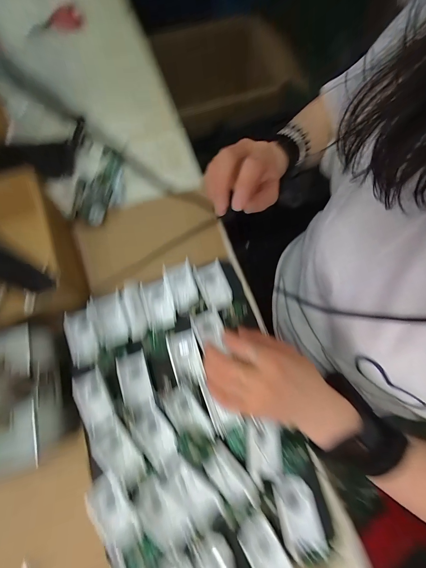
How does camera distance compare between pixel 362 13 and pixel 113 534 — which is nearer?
pixel 113 534

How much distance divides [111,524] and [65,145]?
522 mm

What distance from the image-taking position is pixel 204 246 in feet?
1.238

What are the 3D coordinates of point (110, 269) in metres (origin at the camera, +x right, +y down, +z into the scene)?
(-0.149, -0.022, 0.365)

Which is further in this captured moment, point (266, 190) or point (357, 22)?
point (357, 22)

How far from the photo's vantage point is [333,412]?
0.779ft

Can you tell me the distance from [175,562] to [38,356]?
0.819ft

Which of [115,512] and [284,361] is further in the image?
[115,512]

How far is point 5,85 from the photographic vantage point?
38.5cm

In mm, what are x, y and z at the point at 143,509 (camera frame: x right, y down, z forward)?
(-72, 234, 260)

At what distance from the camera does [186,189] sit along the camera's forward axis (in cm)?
41.2

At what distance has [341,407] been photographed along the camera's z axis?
0.237 m

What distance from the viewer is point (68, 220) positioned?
1.205 feet

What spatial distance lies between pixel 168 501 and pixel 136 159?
453 mm

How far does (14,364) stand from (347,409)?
0.327 meters

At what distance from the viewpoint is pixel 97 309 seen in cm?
31.8

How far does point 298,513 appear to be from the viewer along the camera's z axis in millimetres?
259

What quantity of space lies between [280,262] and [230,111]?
639 mm

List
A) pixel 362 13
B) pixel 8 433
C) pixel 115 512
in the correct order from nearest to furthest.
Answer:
pixel 8 433, pixel 115 512, pixel 362 13

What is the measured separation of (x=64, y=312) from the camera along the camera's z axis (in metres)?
0.312

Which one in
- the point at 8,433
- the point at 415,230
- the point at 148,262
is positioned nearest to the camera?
the point at 415,230

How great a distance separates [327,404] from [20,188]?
0.444 metres

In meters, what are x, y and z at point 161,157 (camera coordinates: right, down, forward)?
(-0.083, -0.205, 0.403)
